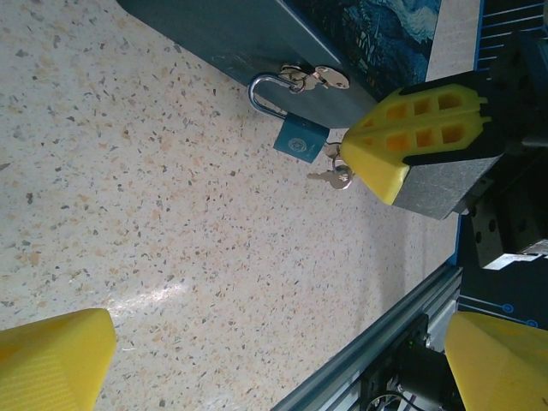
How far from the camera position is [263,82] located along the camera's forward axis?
7.39 inches

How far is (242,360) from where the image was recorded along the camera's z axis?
231mm

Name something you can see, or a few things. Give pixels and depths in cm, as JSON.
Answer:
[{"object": "table", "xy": [129, 189], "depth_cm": 15.8}, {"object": "blue padlock", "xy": [300, 142], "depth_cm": 17.5}]

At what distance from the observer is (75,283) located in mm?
145

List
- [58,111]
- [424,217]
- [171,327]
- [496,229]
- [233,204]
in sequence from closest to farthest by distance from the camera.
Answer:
[58,111], [496,229], [171,327], [233,204], [424,217]

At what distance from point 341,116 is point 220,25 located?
9.5 centimetres

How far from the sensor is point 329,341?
12.49 inches

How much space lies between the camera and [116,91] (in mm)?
148

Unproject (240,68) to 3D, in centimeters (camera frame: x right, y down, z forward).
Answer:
(-1.8, -7.3, 17.7)

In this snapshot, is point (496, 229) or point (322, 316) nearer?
point (496, 229)

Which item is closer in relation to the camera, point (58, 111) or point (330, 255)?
point (58, 111)

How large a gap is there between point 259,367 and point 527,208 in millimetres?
198

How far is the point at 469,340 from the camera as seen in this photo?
8.2cm

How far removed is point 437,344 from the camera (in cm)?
61.8

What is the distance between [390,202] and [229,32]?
4.42 inches

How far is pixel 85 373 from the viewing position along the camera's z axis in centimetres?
8.1

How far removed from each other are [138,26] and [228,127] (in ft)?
0.223

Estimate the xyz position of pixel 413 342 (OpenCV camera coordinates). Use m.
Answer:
(0.198, 0.195, 0.471)
